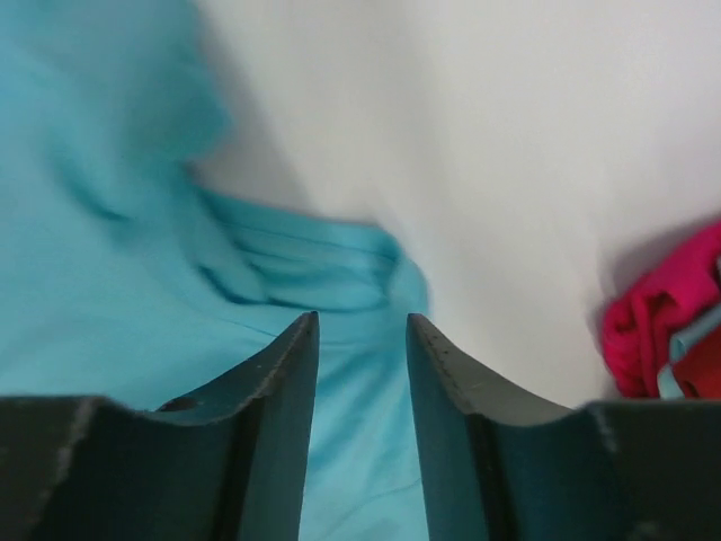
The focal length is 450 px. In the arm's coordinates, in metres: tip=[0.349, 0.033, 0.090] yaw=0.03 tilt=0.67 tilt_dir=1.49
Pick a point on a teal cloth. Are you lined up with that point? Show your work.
Teal cloth: pixel (143, 281)
Spot straight below the gripper: (348, 271)
Gap right in the picture ~ -0.094 m
Gap up in the picture ~ -0.001 m
Picture right, in the arm's axes = (cos(yaw), sin(yaw)) = (cos(0.03), sin(0.03)) = (1.000, 0.030)
Picture up, in the arm's axes = (-sin(yaw), cos(yaw)) = (-0.030, 1.000)
Move = gap right * picture right + gap up * picture up = -0.094 * (1.000, 0.030) + (-0.001) * (-0.030, 1.000) = (-0.094, -0.004) m
Target = tip + move = (0.349, 0.033) + (-0.094, -0.004) = (0.255, 0.029) m
Length of the move = sqrt((-0.094)**2 + (-0.004)**2) = 0.094 m
Lined up (within 0.02 m)? 0.094 >= 0.02, so no
